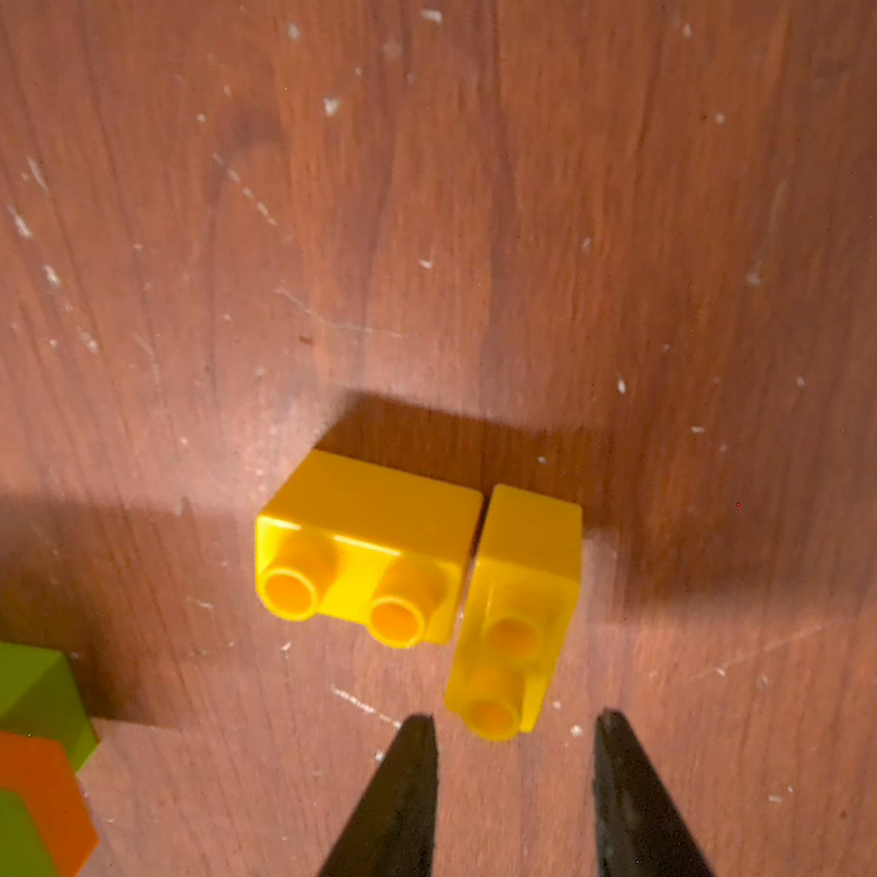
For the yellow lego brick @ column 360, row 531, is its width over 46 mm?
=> No
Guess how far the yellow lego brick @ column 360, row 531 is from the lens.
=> Approx. 83 mm
